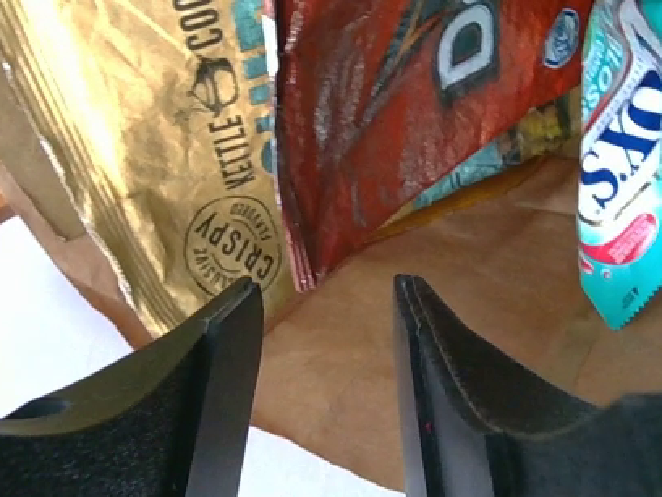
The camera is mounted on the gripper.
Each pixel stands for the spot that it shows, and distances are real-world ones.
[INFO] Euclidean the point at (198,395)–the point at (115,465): 30 mm.
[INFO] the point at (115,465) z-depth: 61 mm.
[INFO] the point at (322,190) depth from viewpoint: 179 mm.
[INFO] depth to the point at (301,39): 148 mm.
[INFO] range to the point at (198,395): 90 mm.
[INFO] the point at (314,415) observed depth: 229 mm.
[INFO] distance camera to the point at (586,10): 232 mm.
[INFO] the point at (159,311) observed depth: 246 mm.
